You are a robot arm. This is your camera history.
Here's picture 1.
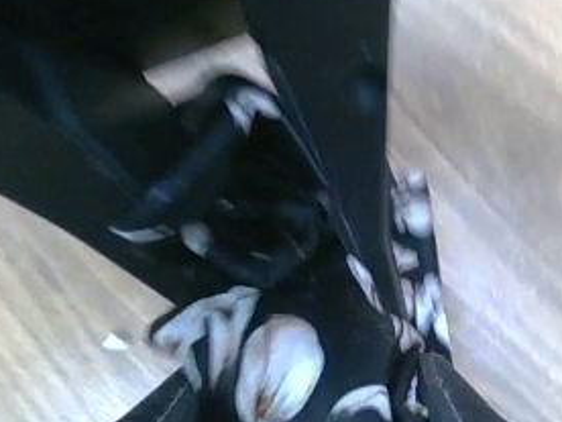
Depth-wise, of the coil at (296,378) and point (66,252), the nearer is the coil at (296,378).
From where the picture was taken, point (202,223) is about 143 mm away.
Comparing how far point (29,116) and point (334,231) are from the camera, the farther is point (334,231).
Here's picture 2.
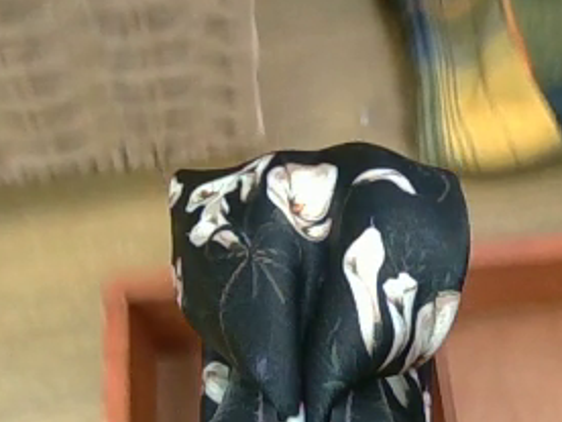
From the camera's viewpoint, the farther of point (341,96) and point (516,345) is point (341,96).
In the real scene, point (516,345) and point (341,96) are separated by 115 mm, point to point.
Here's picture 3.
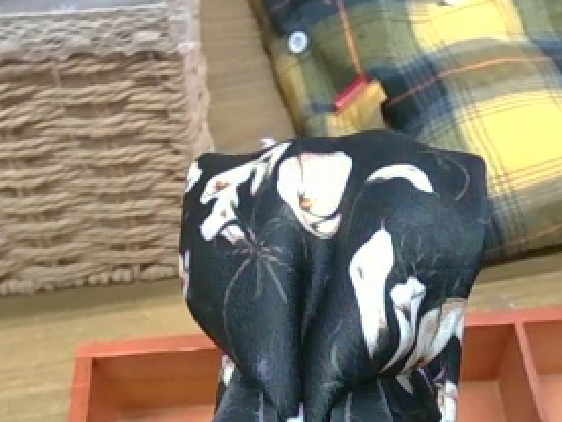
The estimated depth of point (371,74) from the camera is 423 mm.
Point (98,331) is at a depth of 374 mm.
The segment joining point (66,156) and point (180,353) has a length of 91 mm.
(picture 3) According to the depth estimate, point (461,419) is 330 mm from the camera.
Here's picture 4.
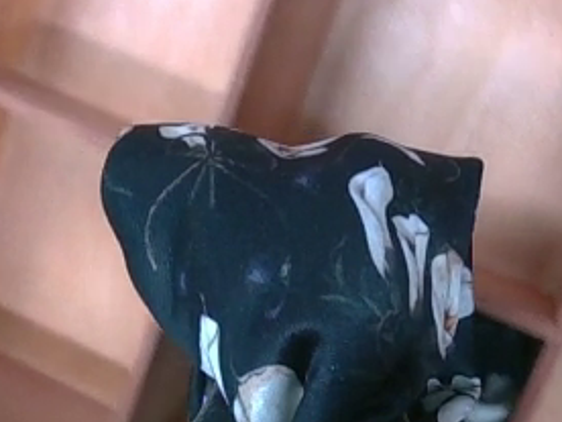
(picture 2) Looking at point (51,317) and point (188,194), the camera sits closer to point (188,194).
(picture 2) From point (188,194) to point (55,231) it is 150 mm.
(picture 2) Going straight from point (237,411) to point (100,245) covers 181 mm.
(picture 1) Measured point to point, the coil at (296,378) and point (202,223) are 33 mm apart.
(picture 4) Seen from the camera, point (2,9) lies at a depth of 229 mm.
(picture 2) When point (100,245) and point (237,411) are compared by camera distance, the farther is point (100,245).
